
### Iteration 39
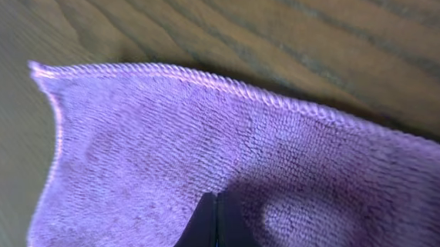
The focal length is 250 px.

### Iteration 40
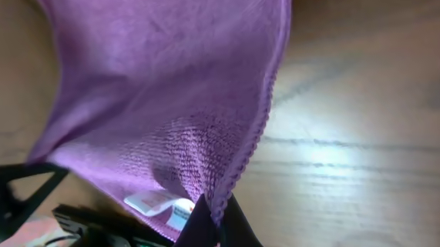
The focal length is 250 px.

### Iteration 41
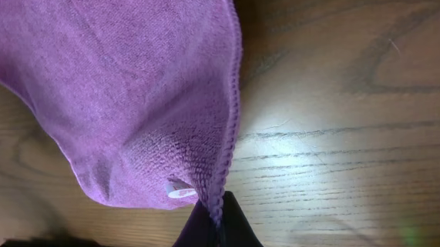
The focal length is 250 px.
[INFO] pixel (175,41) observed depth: 7.6 inches
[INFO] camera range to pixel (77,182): 12.8 inches
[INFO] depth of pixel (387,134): 6.7 inches
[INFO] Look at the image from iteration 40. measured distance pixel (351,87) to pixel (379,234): 4.8 inches
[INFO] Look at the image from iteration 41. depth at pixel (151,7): 7.4 inches
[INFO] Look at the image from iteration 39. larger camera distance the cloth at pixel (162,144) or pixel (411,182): The cloth at pixel (162,144)
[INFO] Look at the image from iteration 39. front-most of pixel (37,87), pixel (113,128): Pixel (113,128)
